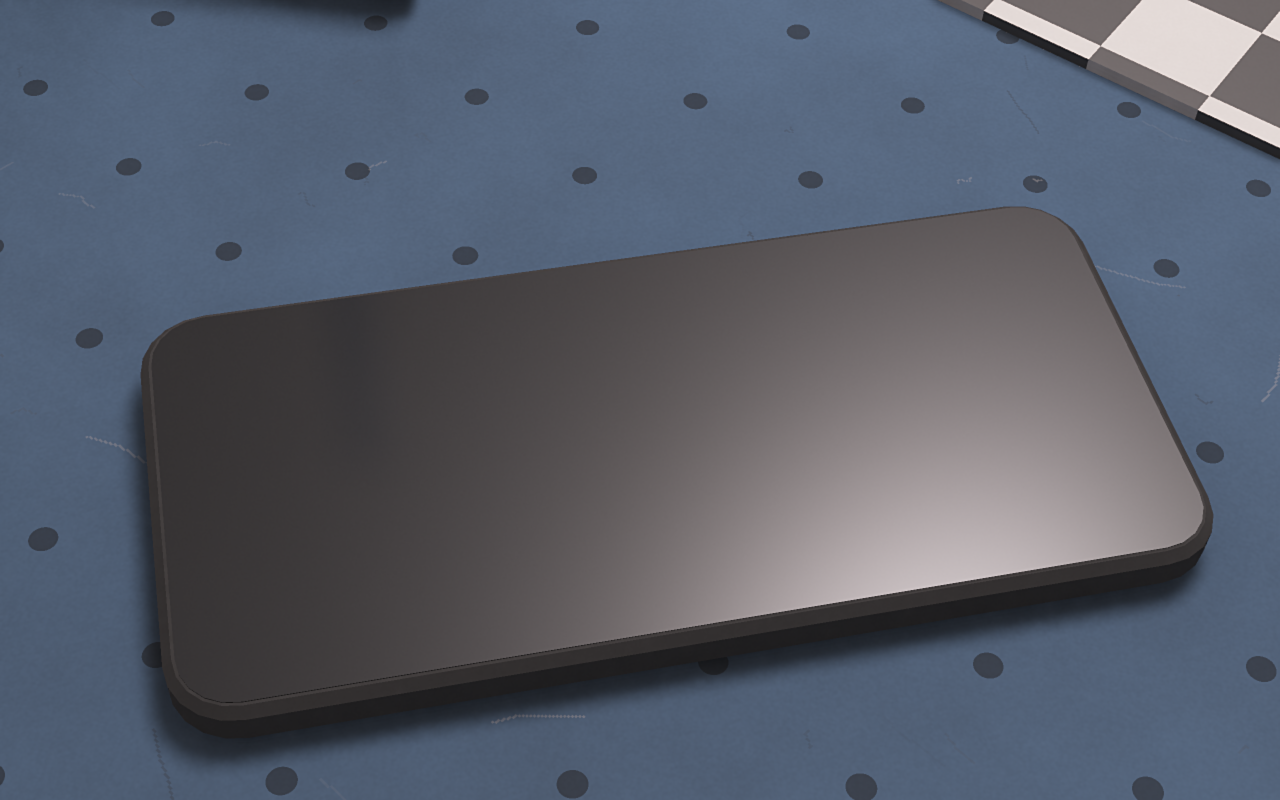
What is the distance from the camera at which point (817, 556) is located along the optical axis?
0.979 ft

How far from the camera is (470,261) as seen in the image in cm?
34.6

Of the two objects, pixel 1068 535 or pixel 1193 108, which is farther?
pixel 1193 108

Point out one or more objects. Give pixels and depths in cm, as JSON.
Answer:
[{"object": "phone", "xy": [647, 466], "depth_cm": 30.8}]

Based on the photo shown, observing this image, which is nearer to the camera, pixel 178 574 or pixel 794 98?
pixel 178 574

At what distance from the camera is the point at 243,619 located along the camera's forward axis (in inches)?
11.34

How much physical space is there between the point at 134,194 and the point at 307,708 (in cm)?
11.7

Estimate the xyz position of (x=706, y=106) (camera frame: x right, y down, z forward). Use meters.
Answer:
(0.013, -0.055, 0.373)

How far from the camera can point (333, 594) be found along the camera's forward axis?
0.291 metres

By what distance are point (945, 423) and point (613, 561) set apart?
60 mm

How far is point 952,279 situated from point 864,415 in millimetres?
35

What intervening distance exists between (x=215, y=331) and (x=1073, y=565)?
142 mm

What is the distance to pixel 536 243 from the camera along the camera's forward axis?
349mm

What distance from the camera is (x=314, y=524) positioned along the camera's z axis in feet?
0.982

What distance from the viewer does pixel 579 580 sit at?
294 mm

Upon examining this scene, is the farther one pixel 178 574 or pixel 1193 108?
pixel 1193 108

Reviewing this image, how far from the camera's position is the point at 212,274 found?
1.123 feet

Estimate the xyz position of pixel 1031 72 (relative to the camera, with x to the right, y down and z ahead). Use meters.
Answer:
(0.076, -0.063, 0.382)
